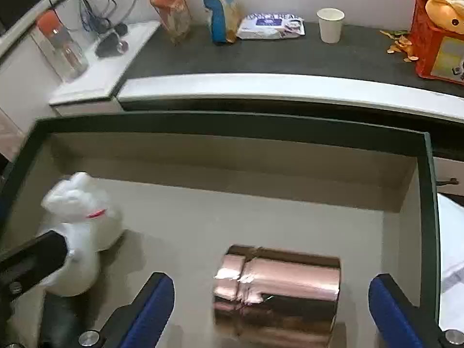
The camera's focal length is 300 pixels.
<question>Compared to 100 millimeters, is the rose-gold cylindrical tin wider? Reply YES or NO.</question>
<answer>NO</answer>
<question>depth of the rose-gold cylindrical tin
(Unit: mm)</question>
<answer>roughly 123 millimeters</answer>
<question>What's the range from the camera to the box @ (451, 57), in mm?</question>
<answer>roughly 584 millimeters</answer>
